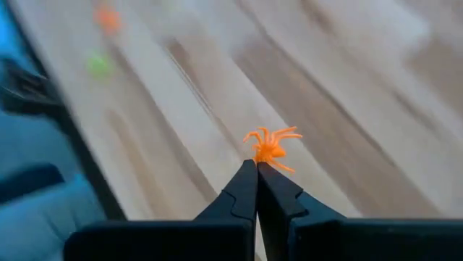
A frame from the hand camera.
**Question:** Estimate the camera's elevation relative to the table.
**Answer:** 20.5 centimeters

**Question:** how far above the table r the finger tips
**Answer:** 9.7 centimeters

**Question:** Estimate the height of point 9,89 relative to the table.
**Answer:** 5.4 centimeters

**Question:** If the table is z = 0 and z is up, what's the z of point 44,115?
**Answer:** 2.2 centimeters

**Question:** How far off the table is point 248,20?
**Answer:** 0.0 centimeters

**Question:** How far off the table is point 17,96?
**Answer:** 5.1 centimeters

